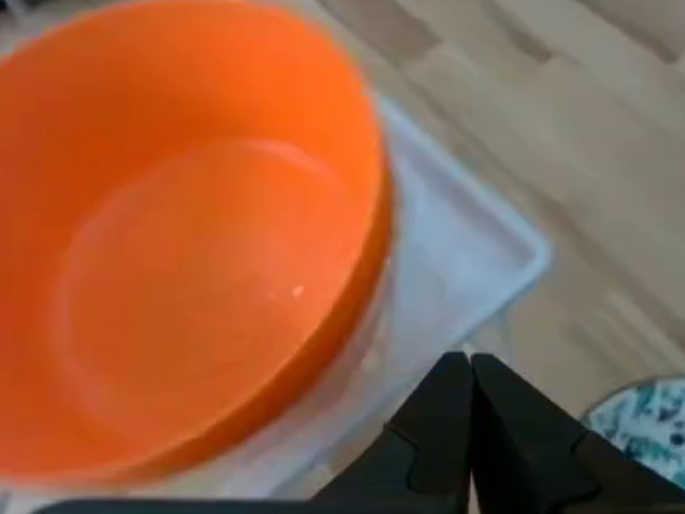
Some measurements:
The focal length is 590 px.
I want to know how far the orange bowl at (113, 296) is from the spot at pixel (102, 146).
About 4 centimeters
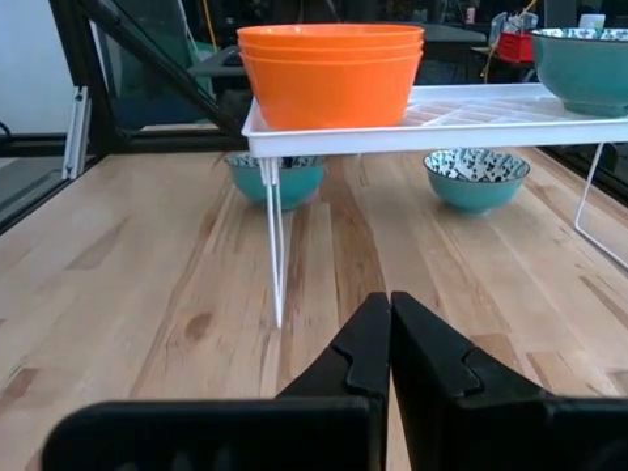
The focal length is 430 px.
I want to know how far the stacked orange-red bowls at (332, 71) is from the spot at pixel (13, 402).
About 29 centimeters
